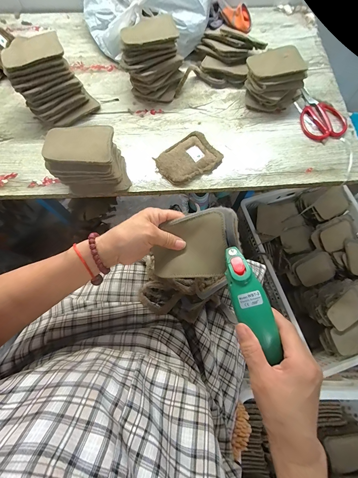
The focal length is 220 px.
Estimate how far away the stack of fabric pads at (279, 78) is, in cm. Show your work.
Endpoints: (276, 48), (276, 112)
True size: about 14.6 cm
Size in pixels = 112 - 48 = 64 px
Distance = focal length * true size / size in pixels = 220 * 14.6 / 64 = 50.2 cm
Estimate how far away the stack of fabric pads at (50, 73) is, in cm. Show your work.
Endpoints: (16, 37), (70, 125)
True size: about 21.5 cm
Size in pixels = sqrt((70 - 16)^2 + (125 - 37)^2) = 103 px
Distance = focal length * true size / size in pixels = 220 * 21.5 / 103 = 45.9 cm
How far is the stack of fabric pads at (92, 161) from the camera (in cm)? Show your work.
Endpoints: (44, 163), (125, 163)
True size: about 15.5 cm
Size in pixels = 125 - 44 = 81 px
Distance = focal length * true size / size in pixels = 220 * 15.5 / 81 = 42.1 cm
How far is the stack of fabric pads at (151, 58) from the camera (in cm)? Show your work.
Endpoints: (156, 15), (156, 102)
True size: about 19.4 cm
Size in pixels = 102 - 15 = 87 px
Distance = focal length * true size / size in pixels = 220 * 19.4 / 87 = 49.1 cm
